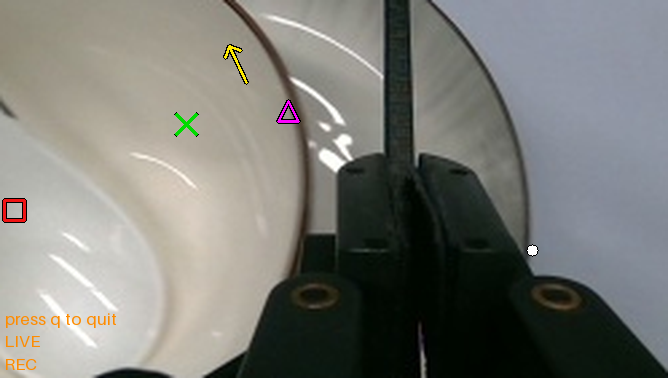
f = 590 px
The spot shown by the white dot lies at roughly 0.18 m from the camera.
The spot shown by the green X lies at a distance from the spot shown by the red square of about 0.05 m.
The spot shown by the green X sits 0.16 m from the camera.
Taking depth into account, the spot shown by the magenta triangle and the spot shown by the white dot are 0.10 m apart.
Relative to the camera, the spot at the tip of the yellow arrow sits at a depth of 0.13 m.
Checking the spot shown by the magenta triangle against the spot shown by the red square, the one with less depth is the spot shown by the magenta triangle.
